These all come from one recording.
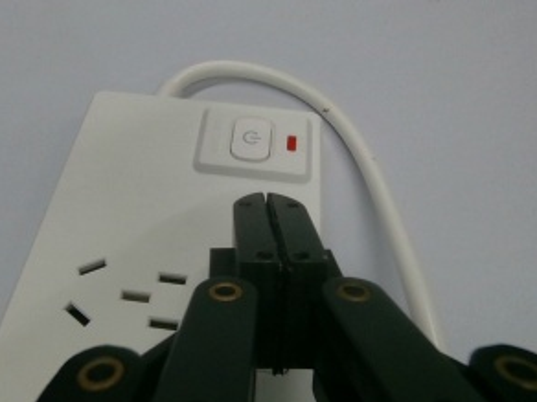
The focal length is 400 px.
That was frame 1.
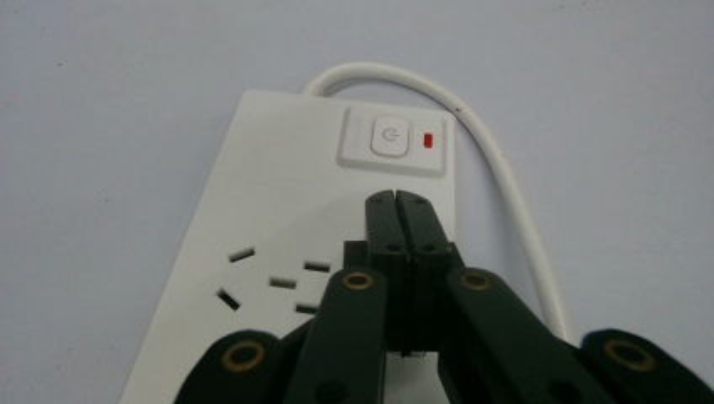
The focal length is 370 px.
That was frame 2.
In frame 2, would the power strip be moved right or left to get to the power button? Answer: Right.
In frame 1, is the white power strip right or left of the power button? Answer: Left.
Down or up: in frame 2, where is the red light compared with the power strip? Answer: Up.
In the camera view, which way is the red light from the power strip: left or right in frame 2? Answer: Right.
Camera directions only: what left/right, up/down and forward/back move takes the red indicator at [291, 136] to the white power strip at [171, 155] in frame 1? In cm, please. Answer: Left 4.1cm, down 0.7cm and back 0.3cm.
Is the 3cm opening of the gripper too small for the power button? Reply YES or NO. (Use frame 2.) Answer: NO.
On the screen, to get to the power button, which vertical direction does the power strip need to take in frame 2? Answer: Up.
